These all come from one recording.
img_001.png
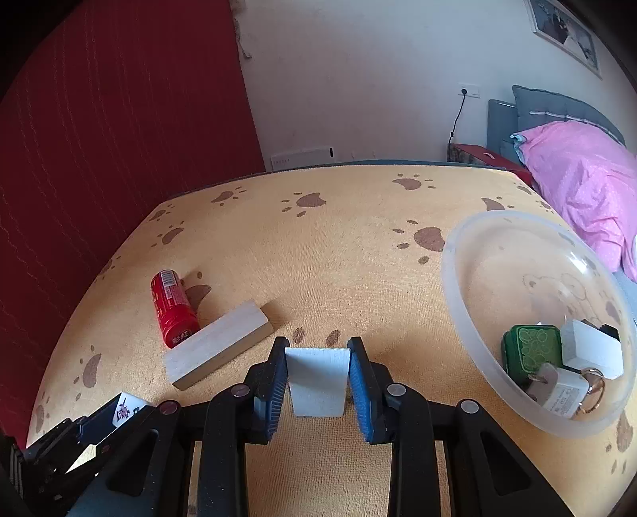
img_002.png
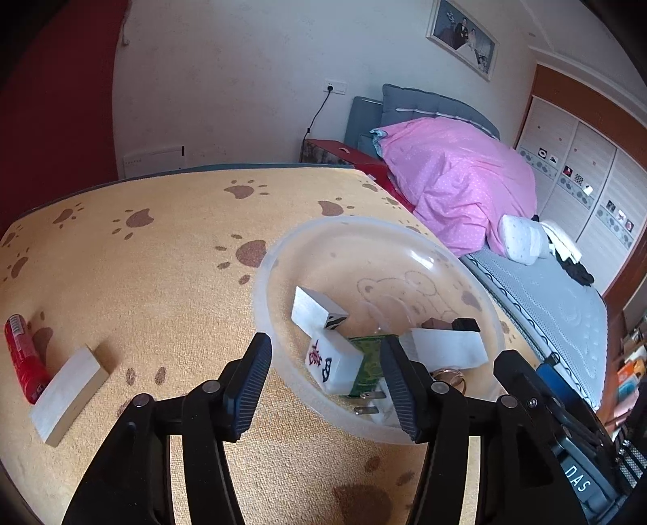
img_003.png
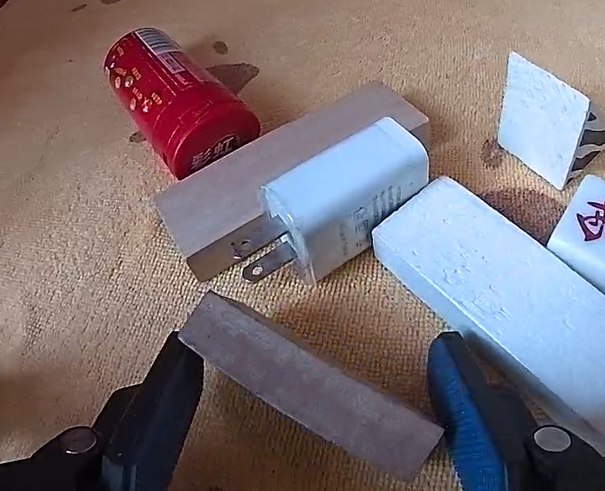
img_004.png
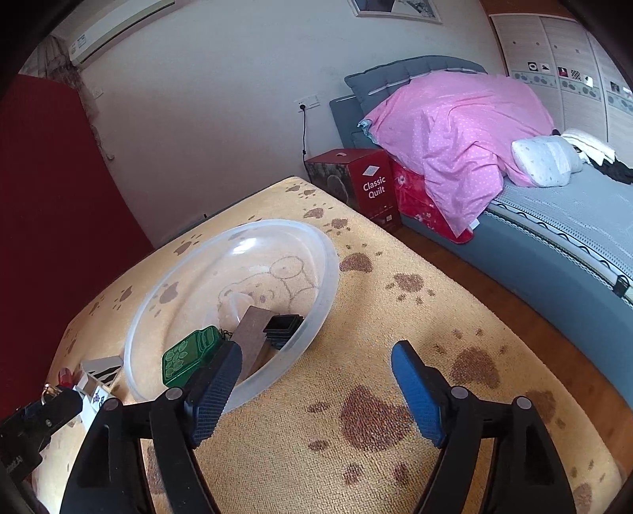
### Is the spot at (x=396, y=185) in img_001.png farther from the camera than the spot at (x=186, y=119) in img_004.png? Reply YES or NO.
NO

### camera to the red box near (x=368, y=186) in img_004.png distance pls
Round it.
about 122 cm

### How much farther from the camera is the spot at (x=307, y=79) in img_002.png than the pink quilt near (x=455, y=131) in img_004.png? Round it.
47 cm

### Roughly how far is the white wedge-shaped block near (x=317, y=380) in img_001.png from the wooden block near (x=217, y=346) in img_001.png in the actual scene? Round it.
about 8 cm

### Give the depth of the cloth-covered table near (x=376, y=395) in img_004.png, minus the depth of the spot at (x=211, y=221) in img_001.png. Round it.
-20 cm

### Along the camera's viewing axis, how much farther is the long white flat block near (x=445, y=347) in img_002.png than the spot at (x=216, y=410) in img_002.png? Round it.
about 10 cm

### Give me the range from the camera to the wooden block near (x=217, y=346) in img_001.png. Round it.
about 16 cm

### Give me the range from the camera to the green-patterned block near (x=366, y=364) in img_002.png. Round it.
about 16 cm

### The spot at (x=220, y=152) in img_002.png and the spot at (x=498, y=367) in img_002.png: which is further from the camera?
the spot at (x=220, y=152) in img_002.png

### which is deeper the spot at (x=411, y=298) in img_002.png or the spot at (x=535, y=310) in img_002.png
the spot at (x=535, y=310) in img_002.png

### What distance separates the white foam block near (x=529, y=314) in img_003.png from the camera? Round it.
about 11 cm

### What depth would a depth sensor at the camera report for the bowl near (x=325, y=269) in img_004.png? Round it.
about 17 cm

